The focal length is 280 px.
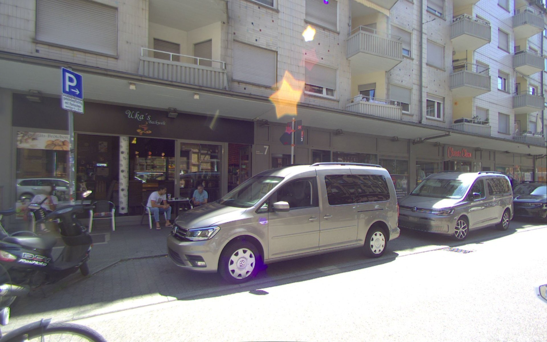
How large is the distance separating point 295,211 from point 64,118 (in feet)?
22.3

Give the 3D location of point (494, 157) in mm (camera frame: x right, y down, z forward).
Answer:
(15413, -1056, 19739)

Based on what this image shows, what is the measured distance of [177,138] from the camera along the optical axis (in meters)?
8.93

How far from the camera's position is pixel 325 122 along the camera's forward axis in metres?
11.2

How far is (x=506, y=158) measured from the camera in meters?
20.6

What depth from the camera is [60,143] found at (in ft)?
24.2

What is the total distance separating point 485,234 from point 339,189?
579 centimetres

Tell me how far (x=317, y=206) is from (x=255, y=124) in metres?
5.98

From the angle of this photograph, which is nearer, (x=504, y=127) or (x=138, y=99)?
(x=138, y=99)

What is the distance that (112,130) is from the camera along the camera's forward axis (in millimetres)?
8020

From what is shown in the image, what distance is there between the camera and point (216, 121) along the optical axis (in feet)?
30.9

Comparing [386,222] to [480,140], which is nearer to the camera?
[386,222]

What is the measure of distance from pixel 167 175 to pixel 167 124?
4035mm

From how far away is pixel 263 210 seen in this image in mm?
4548

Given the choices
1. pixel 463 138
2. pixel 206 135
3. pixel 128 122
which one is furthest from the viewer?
pixel 463 138

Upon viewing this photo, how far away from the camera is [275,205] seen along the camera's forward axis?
465cm

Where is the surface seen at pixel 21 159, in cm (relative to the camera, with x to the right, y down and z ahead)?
(-634, -33, 698)

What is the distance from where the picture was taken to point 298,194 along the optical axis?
6.32 metres

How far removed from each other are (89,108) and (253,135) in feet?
19.5

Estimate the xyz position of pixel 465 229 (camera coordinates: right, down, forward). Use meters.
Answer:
(5.16, 1.47, 7.63)

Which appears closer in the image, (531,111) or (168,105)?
(168,105)

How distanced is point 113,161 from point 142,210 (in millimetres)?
4477

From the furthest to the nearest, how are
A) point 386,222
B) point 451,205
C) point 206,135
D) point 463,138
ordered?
point 463,138 → point 206,135 → point 451,205 → point 386,222
